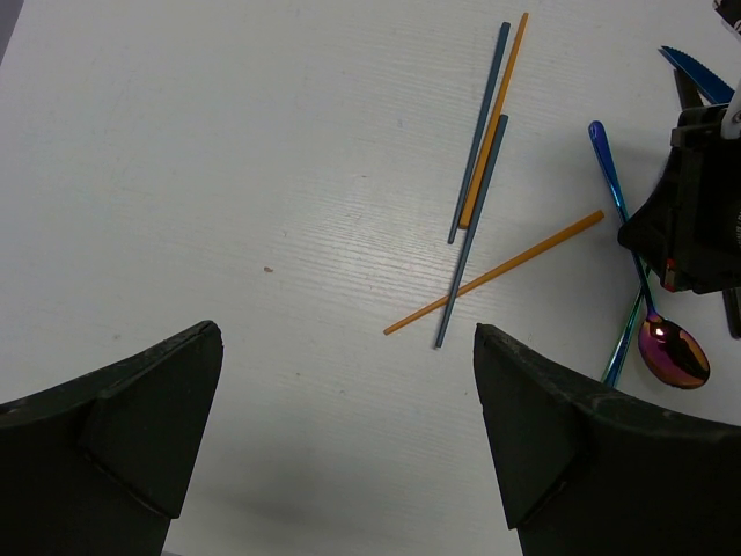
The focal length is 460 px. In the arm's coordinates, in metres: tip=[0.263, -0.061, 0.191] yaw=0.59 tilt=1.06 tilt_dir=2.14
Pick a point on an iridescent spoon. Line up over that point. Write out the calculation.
Iridescent spoon: pixel (673, 353)
Going straight down, the gripper lands at: (343, 350)
Gap right in the picture ≈ 0.220 m
Gap up in the picture ≈ -0.003 m
Picture right, in the arm's axes = (cos(yaw), sin(yaw)) = (cos(0.59), sin(0.59)) = (0.831, 0.556)
Picture up, in the arm's axes = (-sin(yaw), cos(yaw)) = (-0.556, 0.831)
Move = gap right × picture right + gap up × picture up = 0.220 × (0.831, 0.556) + (-0.003) × (-0.556, 0.831) = (0.184, 0.120) m
Goal = tip + move = (0.263, -0.061) + (0.184, 0.120) = (0.447, 0.059) m
Length of the move = √(0.184² + 0.120²) = 0.220 m
Lined up before the move (within 0.02 m)? 0.220 ≥ 0.02, so no
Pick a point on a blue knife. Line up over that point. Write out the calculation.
Blue knife: pixel (711, 86)
Going straight down, the gripper lands at: (343, 350)
Gap right in the picture ≈ 0.289 m
Gap up in the picture ≈ 0.209 m
Picture right, in the arm's axes = (cos(yaw), sin(yaw)) = (cos(0.59), sin(0.59)) = (0.831, 0.556)
Picture up, in the arm's axes = (-sin(yaw), cos(yaw)) = (-0.556, 0.831)
Move = gap right × picture right + gap up × picture up = 0.289 × (0.831, 0.556) + 0.209 × (-0.556, 0.831) = (0.124, 0.334) m
Goal = tip + move = (0.263, -0.061) + (0.124, 0.334) = (0.387, 0.273) m
Length of the move = √(0.124² + 0.334²) = 0.356 m
Lined up before the move (within 0.02 m)? 0.356 ≥ 0.02, so no
